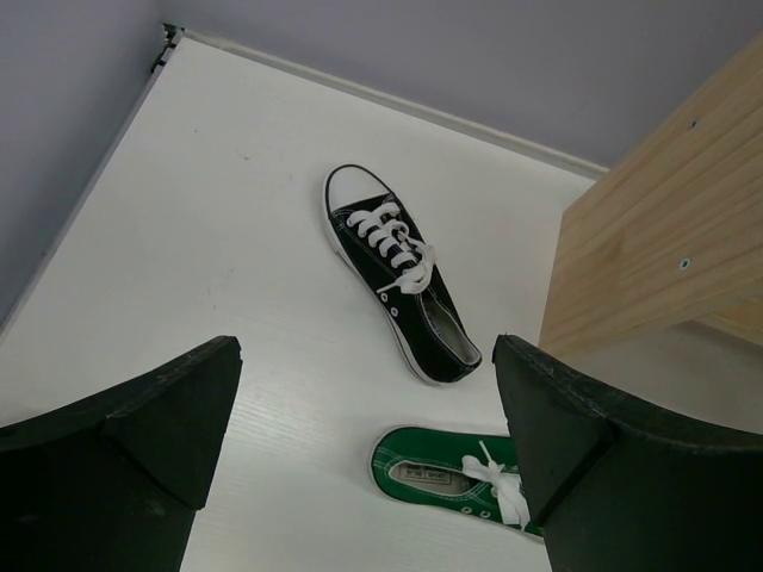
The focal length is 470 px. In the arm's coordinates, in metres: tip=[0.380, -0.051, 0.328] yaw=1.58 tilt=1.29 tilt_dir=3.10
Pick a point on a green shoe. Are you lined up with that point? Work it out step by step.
Green shoe: pixel (465, 473)
Spot straight below the gripper: (316, 436)
Gap right in the picture ~ 0.115 m
Gap up in the picture ~ -0.033 m
Picture right, in the arm's axes = (cos(yaw), sin(yaw)) = (cos(1.58), sin(1.58)) = (-0.009, 1.000)
Picture up, in the arm's axes = (-sin(yaw), cos(yaw)) = (-1.000, -0.009)
Move = gap right * picture right + gap up * picture up = 0.115 * (-0.009, 1.000) + (-0.033) * (-1.000, -0.009) = (0.032, 0.115) m
Goal = tip + move = (0.380, -0.051) + (0.032, 0.115) = (0.412, 0.064) m
Length of the move = sqrt(0.032**2 + 0.115**2) = 0.119 m
Lined up (within 0.02 m)? 0.119 >= 0.02, so no
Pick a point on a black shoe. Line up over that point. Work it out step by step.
Black shoe: pixel (372, 231)
Spot straight below the gripper: (316, 436)
Gap right in the picture ~ 0.041 m
Gap up in the picture ~ 0.182 m
Picture right, in the arm's axes = (cos(yaw), sin(yaw)) = (cos(1.58), sin(1.58)) = (-0.009, 1.000)
Picture up, in the arm's axes = (-sin(yaw), cos(yaw)) = (-1.000, -0.009)
Move = gap right * picture right + gap up * picture up = 0.041 * (-0.009, 1.000) + 0.182 * (-1.000, -0.009) = (-0.182, 0.039) m
Goal = tip + move = (0.380, -0.051) + (-0.182, 0.039) = (0.198, -0.012) m
Length of the move = sqrt((-0.182)**2 + 0.039**2) = 0.186 m
Lined up before the move (within 0.02 m)? 0.186 >= 0.02, so no
